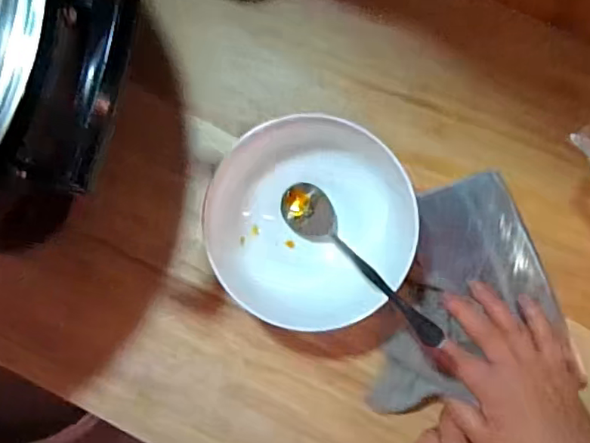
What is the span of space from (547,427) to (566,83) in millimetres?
277

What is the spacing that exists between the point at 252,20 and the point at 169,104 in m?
0.103

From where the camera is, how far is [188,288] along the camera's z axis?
49.9 centimetres

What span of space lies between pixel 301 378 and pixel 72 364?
0.210 meters

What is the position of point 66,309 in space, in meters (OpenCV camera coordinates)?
(-0.206, 0.079, 0.513)

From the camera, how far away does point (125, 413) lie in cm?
50.2

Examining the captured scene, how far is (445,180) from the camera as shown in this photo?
495 mm

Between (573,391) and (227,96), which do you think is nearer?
(573,391)

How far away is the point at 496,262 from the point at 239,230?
21.3cm

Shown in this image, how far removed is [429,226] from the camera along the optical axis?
1.561 feet

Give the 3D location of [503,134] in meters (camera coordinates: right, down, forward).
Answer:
(0.180, -0.075, 0.490)

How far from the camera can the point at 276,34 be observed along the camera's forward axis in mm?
493

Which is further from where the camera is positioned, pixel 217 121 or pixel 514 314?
pixel 217 121

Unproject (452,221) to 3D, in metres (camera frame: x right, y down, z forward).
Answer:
(0.132, 0.000, 0.476)

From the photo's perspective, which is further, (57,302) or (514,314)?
(57,302)

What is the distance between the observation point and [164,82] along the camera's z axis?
0.494 meters

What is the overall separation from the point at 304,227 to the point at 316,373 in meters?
0.127

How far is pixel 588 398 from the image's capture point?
471 mm

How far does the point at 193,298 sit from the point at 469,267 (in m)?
0.236

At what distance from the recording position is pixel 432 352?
0.442 meters

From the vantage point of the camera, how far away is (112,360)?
1.661 ft
